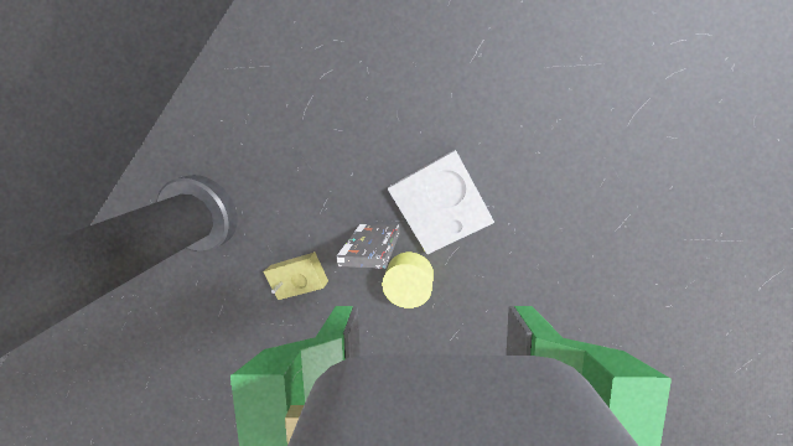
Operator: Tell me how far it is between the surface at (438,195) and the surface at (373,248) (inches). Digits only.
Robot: 3.5
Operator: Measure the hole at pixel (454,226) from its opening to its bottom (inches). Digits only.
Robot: 0.2
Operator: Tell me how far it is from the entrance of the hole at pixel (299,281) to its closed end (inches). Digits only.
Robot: 0.2
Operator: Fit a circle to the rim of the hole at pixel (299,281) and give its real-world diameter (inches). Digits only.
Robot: 0.8
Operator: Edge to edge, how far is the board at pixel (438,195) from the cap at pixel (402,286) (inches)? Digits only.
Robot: 0.4
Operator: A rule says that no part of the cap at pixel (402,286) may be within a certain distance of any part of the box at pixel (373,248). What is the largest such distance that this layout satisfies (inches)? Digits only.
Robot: 0.9
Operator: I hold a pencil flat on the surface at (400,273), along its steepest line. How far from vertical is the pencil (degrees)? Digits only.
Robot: 89
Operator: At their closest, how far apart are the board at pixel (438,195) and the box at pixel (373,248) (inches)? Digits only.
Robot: 0.5
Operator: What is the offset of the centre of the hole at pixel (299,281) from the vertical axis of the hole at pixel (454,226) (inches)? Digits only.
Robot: 7.6
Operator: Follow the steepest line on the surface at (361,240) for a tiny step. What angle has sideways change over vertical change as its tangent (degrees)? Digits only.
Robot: 0
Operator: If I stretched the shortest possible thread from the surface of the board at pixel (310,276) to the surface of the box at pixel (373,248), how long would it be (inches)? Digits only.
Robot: 2.5
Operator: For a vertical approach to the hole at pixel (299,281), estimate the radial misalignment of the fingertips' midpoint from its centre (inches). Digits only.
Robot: 7.6
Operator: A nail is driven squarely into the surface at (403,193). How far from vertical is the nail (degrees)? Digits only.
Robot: 0
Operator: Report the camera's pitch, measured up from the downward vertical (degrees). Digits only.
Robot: 22
